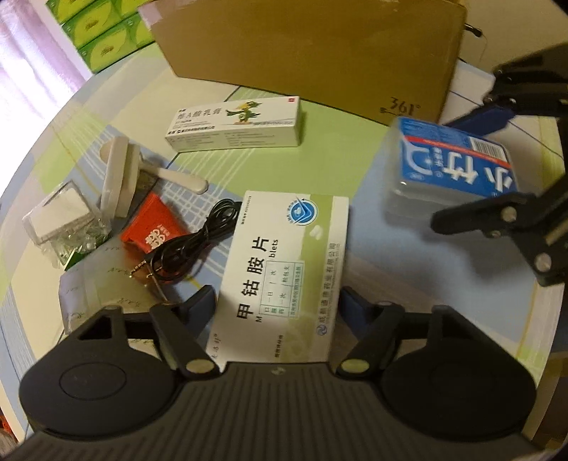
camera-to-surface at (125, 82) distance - 35.4 cm
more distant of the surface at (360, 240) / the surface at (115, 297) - The surface at (360, 240)
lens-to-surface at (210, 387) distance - 5.2 cm
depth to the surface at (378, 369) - 5.8 cm
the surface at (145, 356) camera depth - 5.9 cm
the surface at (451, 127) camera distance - 12.6 cm
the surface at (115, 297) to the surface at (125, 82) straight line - 40.1 cm
